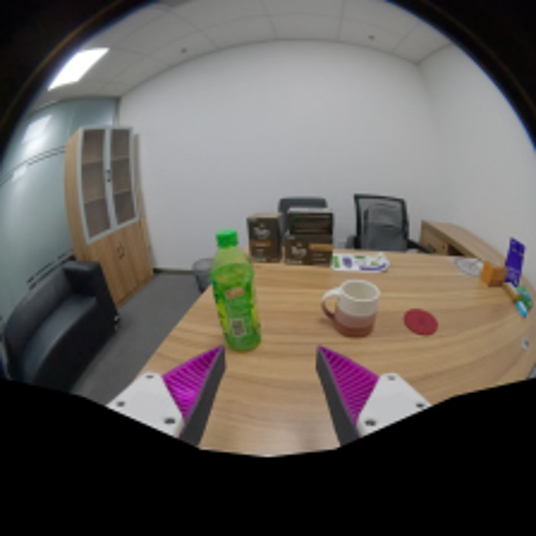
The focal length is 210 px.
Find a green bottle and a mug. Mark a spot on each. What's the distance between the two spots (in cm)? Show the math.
Green bottle: pixel (230, 273), depth: about 27.0 cm
Mug: pixel (355, 309), depth: about 31.5 cm
Difference in the image plane: about 19.9 cm
Depth difference = 31.5 - 27.0 = 4.5 cm
Total distance = sqrt(difference in the image plane^2 + depth difference^2) = sqrt(19.9^2 + 4.5^2) = 20.4 cm
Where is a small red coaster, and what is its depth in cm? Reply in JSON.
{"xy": [422, 321], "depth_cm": 33.6}
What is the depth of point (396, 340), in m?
0.314
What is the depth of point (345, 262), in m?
0.636
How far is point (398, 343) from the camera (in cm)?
30.6
